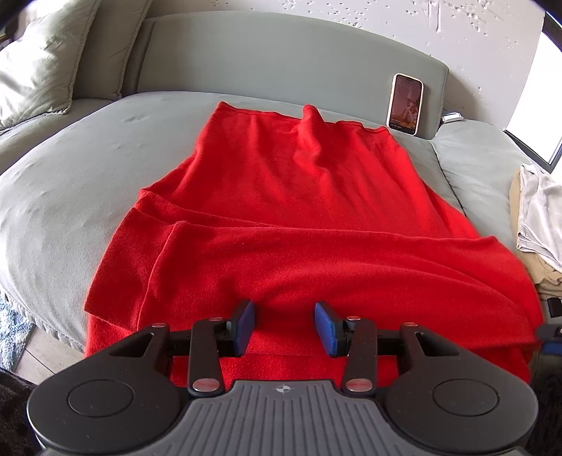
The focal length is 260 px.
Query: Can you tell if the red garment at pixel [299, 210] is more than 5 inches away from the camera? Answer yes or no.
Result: yes
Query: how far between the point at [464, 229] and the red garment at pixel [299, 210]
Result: 7.8 inches
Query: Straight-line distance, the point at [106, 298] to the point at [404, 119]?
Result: 26.5 inches
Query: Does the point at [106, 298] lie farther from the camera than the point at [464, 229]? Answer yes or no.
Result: no
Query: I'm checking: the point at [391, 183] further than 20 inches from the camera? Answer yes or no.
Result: no
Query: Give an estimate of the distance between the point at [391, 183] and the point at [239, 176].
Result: 7.7 inches
